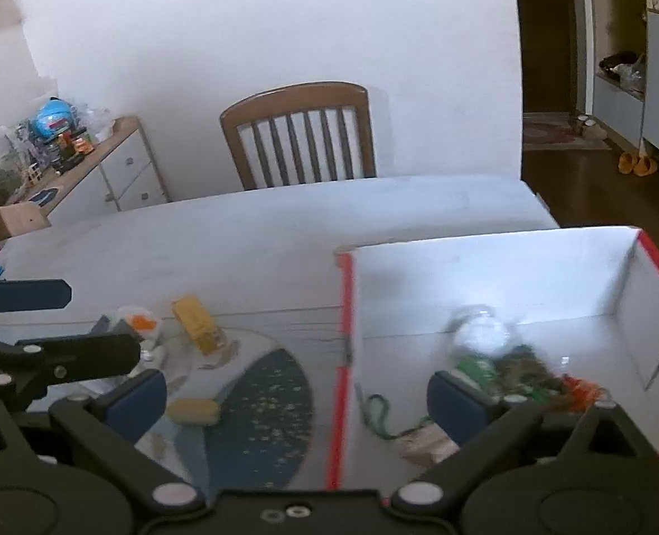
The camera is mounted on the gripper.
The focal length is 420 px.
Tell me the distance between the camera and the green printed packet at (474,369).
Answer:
31.0 centimetres.
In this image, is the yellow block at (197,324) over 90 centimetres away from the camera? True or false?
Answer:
False.
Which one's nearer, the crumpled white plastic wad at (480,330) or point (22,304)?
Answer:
Point (22,304).
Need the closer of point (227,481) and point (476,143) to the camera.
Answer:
Point (227,481).
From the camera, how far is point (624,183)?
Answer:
192.5 centimetres.
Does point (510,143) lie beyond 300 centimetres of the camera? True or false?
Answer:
False.
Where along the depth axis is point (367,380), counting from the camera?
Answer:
36.6 centimetres.
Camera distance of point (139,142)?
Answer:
128.9 centimetres.
